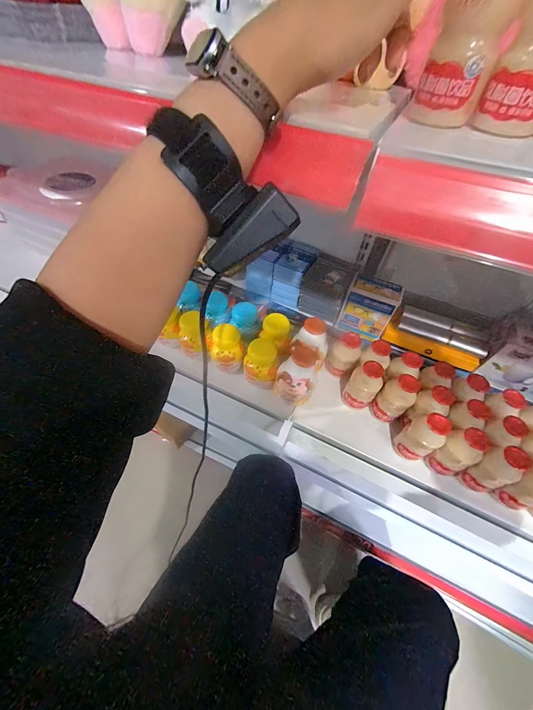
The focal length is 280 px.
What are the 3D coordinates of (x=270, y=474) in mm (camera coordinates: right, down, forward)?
(8, 267, 634)

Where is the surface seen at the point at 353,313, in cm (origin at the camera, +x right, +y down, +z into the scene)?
(16.2, -7.7, 52.7)

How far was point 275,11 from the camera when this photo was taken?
0.545 feet

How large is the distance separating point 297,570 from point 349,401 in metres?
0.79

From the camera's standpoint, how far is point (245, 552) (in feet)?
1.83

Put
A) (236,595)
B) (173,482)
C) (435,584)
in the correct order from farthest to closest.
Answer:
1. (173,482)
2. (435,584)
3. (236,595)

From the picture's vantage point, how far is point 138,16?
0.35 meters

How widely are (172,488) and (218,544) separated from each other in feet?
1.75

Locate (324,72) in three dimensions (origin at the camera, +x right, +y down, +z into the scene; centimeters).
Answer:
(3.6, -17.8, 17.8)

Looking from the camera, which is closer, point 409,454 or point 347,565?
point 409,454

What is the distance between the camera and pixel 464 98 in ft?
0.65

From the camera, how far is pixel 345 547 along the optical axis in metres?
0.94

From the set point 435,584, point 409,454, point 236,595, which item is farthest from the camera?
point 435,584

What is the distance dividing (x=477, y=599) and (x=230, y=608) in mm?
575

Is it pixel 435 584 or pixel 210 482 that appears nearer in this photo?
pixel 435 584

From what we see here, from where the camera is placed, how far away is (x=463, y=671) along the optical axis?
0.62m

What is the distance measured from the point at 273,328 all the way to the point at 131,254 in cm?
29.4

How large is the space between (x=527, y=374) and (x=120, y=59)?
773 mm

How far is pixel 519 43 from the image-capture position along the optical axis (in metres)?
0.18

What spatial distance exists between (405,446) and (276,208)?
37.1cm

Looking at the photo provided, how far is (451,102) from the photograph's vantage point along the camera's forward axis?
0.20 m

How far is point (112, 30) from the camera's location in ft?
1.21

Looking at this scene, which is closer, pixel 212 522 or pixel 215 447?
pixel 212 522
